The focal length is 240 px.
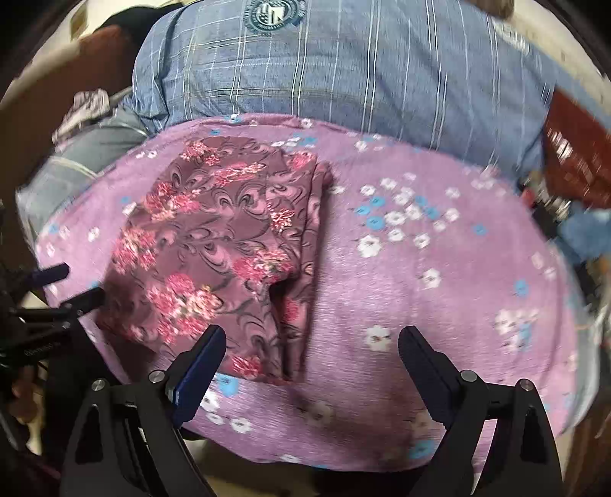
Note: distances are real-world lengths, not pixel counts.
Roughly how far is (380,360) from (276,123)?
0.47m

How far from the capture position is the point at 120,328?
149 mm

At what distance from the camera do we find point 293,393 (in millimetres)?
148

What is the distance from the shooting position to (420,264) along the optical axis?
0.696ft

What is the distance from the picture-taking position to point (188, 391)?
0.209ft

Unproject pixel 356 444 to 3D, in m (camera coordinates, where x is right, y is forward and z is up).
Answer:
(0.034, 0.125, -0.129)

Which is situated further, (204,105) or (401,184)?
(204,105)

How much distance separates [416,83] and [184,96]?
55.8cm

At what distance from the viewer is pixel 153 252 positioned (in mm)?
176

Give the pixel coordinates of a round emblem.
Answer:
(273, 15)

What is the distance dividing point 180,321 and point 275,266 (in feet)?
0.28

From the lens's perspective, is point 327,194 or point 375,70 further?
point 375,70

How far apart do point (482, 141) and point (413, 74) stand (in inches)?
7.99

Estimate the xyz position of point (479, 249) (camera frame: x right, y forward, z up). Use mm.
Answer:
(198, 220, 11)

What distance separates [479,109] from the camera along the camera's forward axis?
322 millimetres

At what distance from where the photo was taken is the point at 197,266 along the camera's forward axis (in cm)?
17.0

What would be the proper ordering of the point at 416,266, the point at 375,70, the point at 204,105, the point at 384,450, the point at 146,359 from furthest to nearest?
the point at 204,105 → the point at 375,70 → the point at 416,266 → the point at 146,359 → the point at 384,450

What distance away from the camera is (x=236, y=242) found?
189 mm
